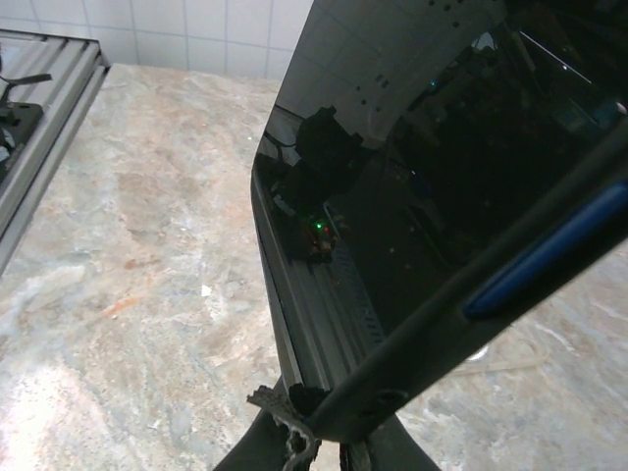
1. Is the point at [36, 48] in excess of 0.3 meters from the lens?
Yep
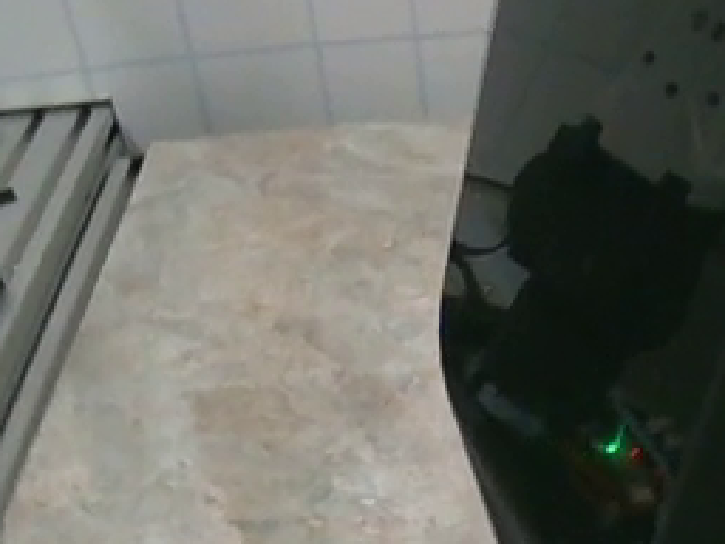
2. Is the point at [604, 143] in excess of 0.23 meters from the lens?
Nope
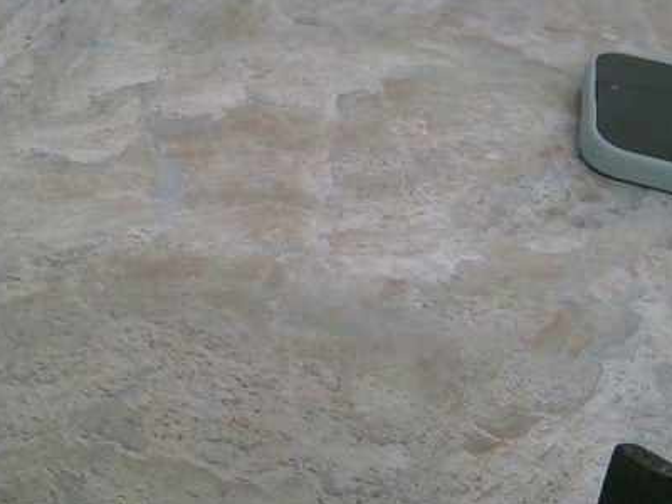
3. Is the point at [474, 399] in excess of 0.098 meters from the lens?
Yep
